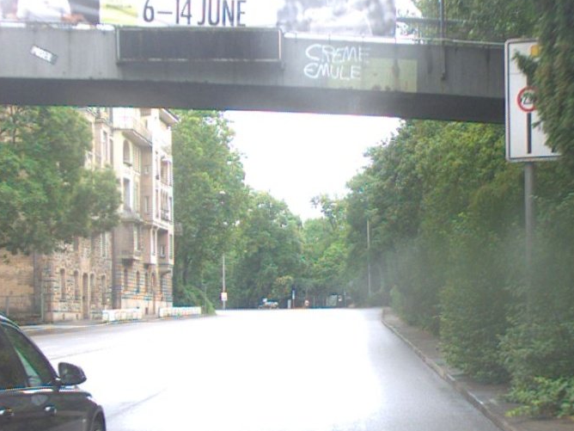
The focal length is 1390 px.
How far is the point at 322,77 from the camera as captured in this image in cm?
2170

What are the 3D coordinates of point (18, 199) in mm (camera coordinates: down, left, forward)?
(-714, 12802, 67602)

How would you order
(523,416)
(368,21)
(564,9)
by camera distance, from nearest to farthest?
(564,9), (523,416), (368,21)

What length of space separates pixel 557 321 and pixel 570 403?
1.43m

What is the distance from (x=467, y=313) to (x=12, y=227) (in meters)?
57.3

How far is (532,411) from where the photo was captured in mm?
16096

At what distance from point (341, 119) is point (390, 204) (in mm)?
21531

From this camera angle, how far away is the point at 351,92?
21.7 meters

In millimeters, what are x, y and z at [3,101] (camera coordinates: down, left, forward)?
(-1787, 4712, 23636)

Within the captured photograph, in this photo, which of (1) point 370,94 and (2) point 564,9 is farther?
(1) point 370,94

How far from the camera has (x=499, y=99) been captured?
21.8 m

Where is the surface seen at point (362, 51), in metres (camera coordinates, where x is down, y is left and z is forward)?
(-2.43, -1.18, 21.77)

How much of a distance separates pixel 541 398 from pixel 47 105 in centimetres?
1092

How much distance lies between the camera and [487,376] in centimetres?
2275

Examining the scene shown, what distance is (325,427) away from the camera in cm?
1712

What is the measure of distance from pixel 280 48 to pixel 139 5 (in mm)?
2313

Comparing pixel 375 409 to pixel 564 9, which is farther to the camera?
pixel 375 409

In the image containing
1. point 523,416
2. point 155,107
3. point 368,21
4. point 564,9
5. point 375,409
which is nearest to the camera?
point 564,9

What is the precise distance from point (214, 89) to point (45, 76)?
2586 millimetres

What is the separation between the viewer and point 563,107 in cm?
1223

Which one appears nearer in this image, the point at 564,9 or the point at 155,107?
the point at 564,9

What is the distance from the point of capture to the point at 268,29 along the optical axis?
2160 cm

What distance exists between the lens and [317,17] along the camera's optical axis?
71.1 ft
